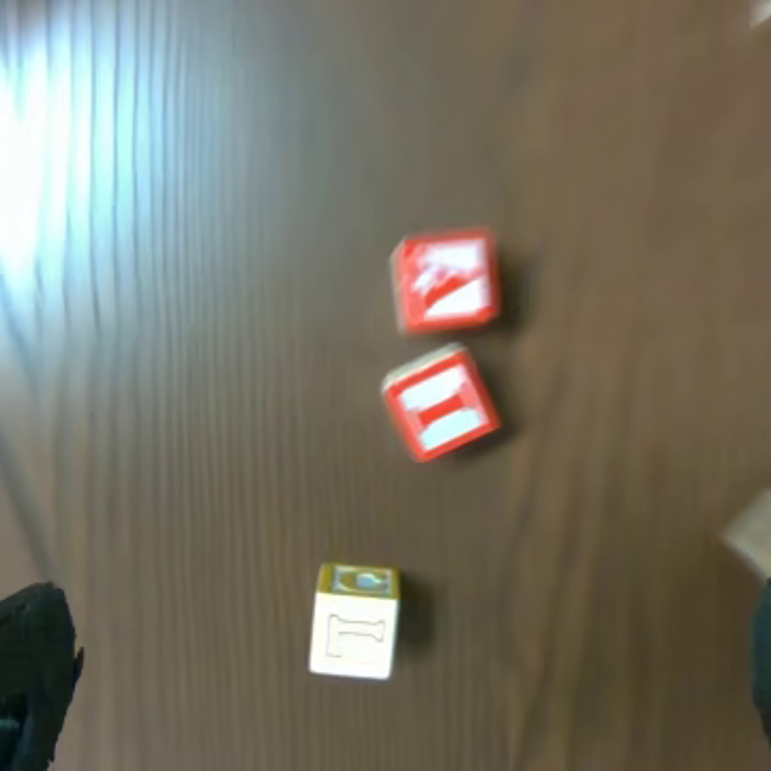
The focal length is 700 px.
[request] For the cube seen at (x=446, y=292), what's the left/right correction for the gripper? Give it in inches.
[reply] 0.6 in to the right.
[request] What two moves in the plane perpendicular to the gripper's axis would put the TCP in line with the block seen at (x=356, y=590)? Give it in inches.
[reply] 0.7 in to the left, 4.0 in down.
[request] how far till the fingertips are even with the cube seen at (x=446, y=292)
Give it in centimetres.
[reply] 15.3 cm.
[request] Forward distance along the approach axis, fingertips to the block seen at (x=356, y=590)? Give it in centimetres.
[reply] 12.6 cm.
